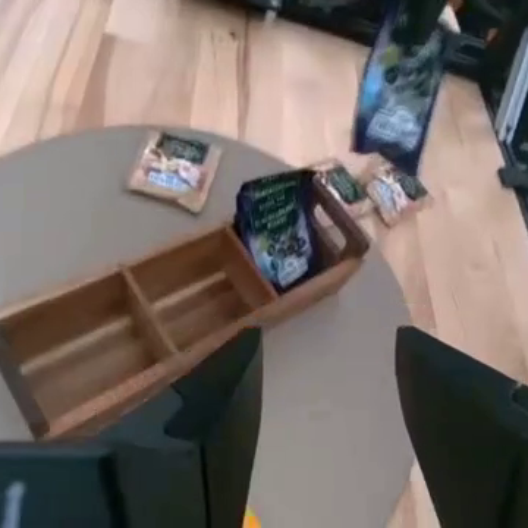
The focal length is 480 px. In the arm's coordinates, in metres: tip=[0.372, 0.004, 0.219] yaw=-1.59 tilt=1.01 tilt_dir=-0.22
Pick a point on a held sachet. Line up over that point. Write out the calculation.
Held sachet: at (398, 81)
Spot straight below the gripper: (192, 510)
Error right in the image ≈ 0.046 m
Error up in the image ≈ 0.150 m
Image right, in the arm's axes = (cos(yaw), sin(yaw)) = (cos(-1.59), sin(-1.59)) = (-0.019, -1.000)
Image up, in the arm's axes = (-sin(yaw), cos(yaw)) = (1.000, -0.019)
Move = error right × image right + error up × image up = 0.046 × (-0.019, -1.000) + 0.150 × (1.000, -0.019) = (0.149, -0.049) m
Goal = tip + move = (0.372, 0.004) + (0.149, -0.049) = (0.521, -0.045) m
Distance to move = √(0.149² + (-0.049)²) = 0.157 m
Lined up before moving (within 0.02 m)? 0.157 ≥ 0.02, so no
